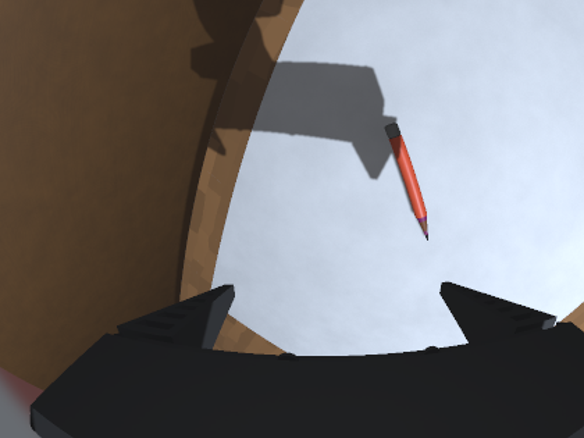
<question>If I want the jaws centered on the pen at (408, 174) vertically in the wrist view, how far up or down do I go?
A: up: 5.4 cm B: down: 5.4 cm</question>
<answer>A</answer>
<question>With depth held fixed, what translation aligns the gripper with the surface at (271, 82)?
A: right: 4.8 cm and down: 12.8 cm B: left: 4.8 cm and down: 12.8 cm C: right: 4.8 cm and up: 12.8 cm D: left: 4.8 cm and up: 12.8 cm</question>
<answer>D</answer>
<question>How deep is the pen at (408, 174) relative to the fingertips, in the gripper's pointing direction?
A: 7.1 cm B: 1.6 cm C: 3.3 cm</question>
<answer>A</answer>
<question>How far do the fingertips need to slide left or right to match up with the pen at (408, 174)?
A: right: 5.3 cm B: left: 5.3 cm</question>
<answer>A</answer>
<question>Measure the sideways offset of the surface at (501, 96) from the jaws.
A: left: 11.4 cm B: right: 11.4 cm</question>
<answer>B</answer>
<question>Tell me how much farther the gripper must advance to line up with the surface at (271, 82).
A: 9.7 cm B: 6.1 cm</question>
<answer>A</answer>
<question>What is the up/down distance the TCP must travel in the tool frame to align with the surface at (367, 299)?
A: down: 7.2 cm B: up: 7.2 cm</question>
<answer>A</answer>
